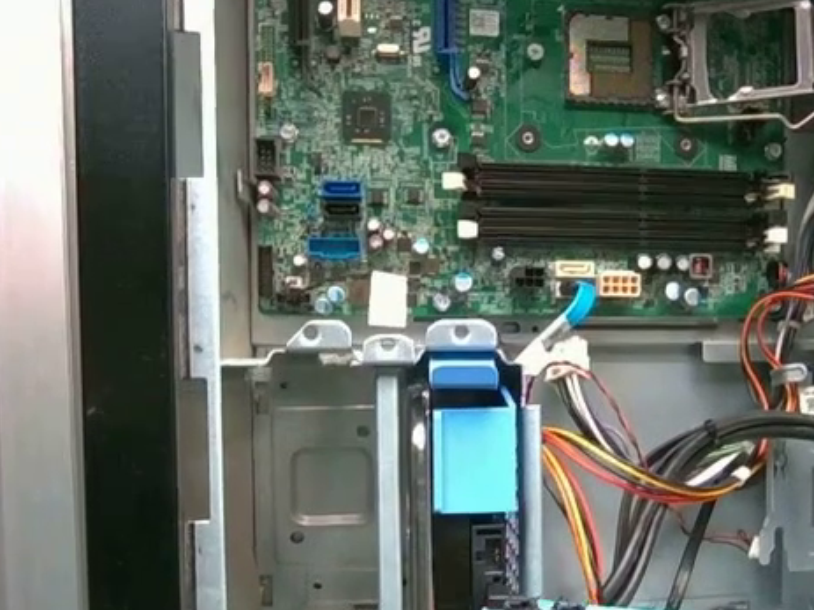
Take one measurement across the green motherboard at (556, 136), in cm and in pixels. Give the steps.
Real size ~ 24.4 cm
Edges: (255, 136), (781, 136)
Size in pixels = 781 - 255 = 526 px
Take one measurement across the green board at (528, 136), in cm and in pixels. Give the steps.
Real size ~ 24.3 cm
Edges: (257, 136), (781, 136)
Size in pixels = 781 - 257 = 524 px
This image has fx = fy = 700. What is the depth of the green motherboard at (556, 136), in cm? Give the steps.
Distance = focal length * real size / size in pixels = 700 * 24.4 / 526 = 32.5 cm
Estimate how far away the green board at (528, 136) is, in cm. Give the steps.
Distance = focal length * real size / size in pixels = 700 * 24.3 / 524 = 32.5 cm
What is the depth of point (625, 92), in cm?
32.3
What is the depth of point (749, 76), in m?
0.329
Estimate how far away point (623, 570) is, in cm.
27.3
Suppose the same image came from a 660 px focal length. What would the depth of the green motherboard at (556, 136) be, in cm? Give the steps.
Distance = focal length * real size / size in pixels = 660 * 24.4 / 526 = 30.6 cm
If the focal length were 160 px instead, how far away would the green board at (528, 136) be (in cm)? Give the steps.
Distance = focal length * real size / size in pixels = 160 * 24.3 / 524 = 7.4 cm
